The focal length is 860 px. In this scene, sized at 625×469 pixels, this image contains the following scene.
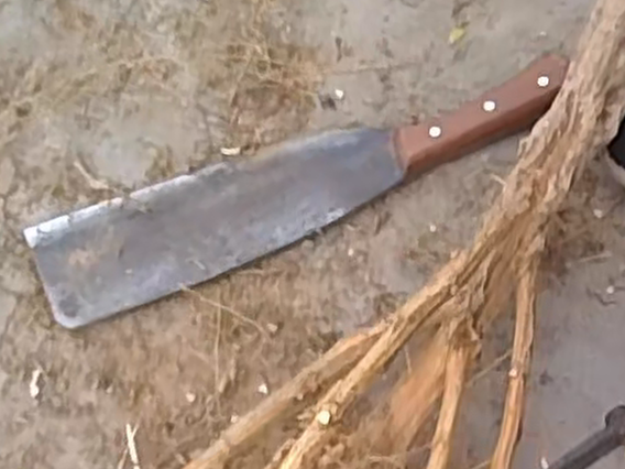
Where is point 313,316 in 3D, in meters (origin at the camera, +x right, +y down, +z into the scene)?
(0.000, 0.053, 0.554)

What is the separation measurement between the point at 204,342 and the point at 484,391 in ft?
0.590

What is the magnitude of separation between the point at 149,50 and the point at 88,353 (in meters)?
0.239

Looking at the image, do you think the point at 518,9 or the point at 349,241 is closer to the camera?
the point at 349,241

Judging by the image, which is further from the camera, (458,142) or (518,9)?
(518,9)

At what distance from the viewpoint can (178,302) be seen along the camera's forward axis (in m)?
0.565

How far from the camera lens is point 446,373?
457 mm

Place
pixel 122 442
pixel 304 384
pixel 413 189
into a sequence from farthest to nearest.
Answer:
1. pixel 413 189
2. pixel 122 442
3. pixel 304 384

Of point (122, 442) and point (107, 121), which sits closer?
point (122, 442)

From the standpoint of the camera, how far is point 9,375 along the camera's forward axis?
55.8 centimetres

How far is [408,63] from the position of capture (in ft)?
2.079

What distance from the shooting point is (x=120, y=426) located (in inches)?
21.07

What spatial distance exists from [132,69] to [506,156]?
0.929 feet

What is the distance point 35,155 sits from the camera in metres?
0.626

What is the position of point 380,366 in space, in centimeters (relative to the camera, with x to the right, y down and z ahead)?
(3.1, 6.1, 39.7)

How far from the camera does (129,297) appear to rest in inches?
21.94

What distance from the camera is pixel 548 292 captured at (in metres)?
0.549

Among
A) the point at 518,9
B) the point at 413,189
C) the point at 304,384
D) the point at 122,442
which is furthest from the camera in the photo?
the point at 518,9

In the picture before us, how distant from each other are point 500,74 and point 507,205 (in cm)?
17.6

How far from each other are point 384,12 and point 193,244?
0.238 meters

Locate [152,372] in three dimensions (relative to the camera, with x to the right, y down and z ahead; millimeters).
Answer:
(-102, 88, 550)

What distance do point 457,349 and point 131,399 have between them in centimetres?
21.3

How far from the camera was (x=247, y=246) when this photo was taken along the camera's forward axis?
56.9cm
